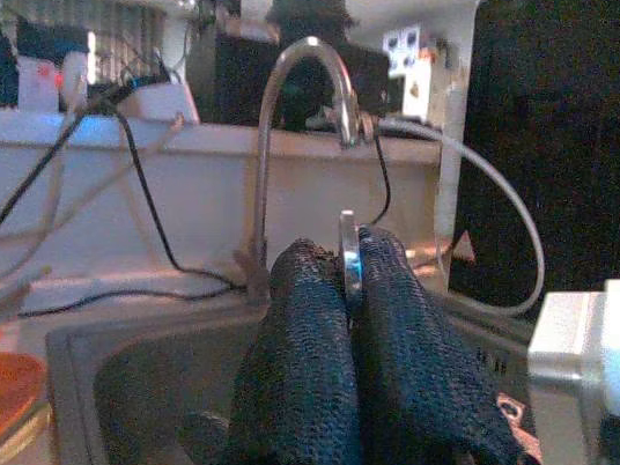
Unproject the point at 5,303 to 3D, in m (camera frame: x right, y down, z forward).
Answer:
(-0.255, 0.060, 0.379)

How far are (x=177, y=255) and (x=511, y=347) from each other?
17.03 inches

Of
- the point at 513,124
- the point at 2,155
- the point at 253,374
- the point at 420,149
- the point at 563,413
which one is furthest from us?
the point at 420,149

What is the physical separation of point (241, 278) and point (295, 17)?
43.6 centimetres

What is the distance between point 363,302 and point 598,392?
0.068m

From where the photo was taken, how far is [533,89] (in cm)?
58.6

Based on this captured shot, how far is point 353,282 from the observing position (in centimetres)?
7.9

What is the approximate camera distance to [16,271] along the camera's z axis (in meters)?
0.505

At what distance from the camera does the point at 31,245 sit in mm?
505

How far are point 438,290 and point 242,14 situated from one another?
565mm

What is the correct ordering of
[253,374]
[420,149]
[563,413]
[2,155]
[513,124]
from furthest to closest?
[420,149] > [513,124] > [2,155] > [563,413] > [253,374]

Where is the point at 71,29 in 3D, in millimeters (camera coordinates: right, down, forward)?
(-283, -241, 533)

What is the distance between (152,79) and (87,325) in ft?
0.945

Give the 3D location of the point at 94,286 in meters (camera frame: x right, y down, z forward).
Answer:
(-0.262, 0.066, 0.556)

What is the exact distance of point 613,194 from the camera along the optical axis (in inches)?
20.40

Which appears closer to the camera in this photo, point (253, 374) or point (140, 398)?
point (253, 374)

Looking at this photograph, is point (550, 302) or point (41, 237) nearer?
point (550, 302)

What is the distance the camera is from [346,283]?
7.9 centimetres

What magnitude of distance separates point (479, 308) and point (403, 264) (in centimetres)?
62.4

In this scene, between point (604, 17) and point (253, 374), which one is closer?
point (253, 374)

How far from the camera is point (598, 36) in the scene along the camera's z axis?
1.701 feet

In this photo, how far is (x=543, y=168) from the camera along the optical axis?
583 mm

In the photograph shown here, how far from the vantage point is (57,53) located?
20.57 inches
